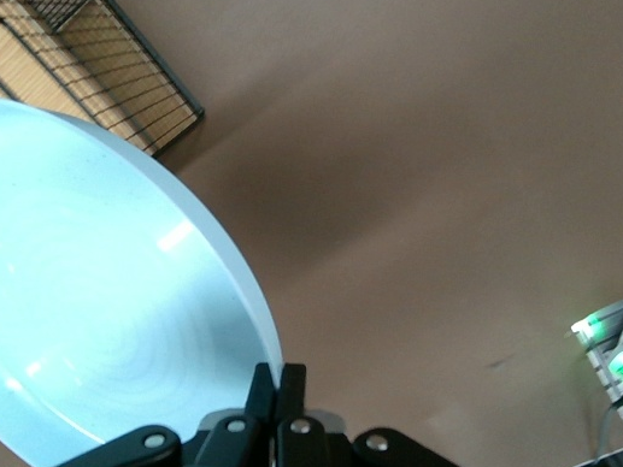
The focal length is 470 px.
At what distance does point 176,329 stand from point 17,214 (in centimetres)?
6.9

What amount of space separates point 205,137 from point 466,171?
29.5 cm

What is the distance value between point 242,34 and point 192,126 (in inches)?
4.23

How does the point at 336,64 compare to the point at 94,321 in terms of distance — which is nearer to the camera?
the point at 94,321

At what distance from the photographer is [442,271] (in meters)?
0.579

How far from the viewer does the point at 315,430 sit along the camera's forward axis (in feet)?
0.386

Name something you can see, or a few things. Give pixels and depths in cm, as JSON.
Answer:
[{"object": "plate", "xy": [69, 296], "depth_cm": 17.4}]

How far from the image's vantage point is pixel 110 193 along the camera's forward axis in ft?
0.491

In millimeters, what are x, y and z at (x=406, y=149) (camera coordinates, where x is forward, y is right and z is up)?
(514, 105, 93)

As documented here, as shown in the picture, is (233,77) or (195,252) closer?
(195,252)

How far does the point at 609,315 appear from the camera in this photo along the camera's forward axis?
60.1cm

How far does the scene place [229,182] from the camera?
0.536 metres

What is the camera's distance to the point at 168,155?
0.525 m

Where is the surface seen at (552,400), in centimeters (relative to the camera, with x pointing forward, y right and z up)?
(66.7, 34.6, -24.0)

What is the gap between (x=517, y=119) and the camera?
49.5cm

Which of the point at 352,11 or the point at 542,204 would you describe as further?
the point at 542,204

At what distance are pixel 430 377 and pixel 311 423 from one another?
1.903 feet

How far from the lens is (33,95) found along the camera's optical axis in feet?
1.129
